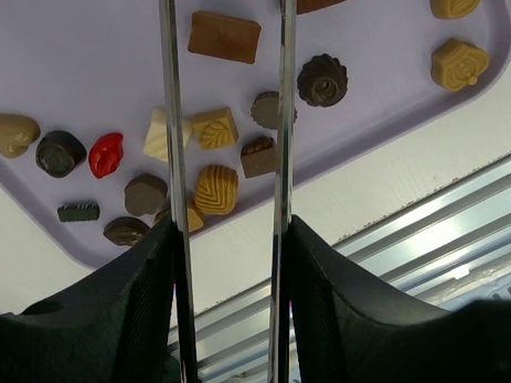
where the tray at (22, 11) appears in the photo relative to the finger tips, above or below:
above
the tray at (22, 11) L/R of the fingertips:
left
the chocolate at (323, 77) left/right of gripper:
right
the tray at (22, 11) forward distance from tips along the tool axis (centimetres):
14
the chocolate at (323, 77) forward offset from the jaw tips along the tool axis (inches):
4
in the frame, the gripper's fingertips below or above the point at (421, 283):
above
